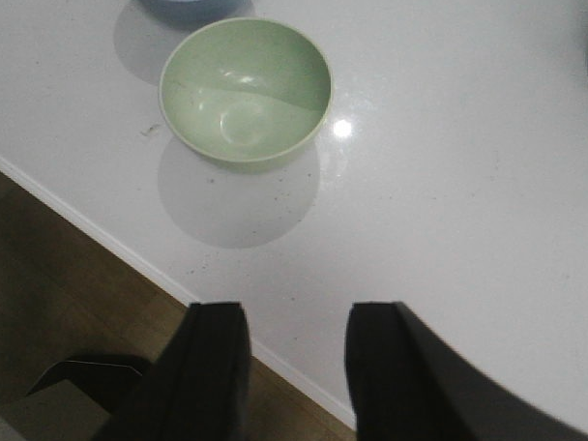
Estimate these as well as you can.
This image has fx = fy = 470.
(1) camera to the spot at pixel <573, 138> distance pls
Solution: about 41.9 cm
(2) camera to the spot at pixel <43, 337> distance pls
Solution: about 110.1 cm
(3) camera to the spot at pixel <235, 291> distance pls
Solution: about 36.4 cm
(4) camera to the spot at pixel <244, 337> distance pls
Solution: about 10.6 cm
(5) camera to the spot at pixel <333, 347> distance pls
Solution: about 35.0 cm
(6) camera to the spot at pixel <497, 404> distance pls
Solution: about 7.5 cm
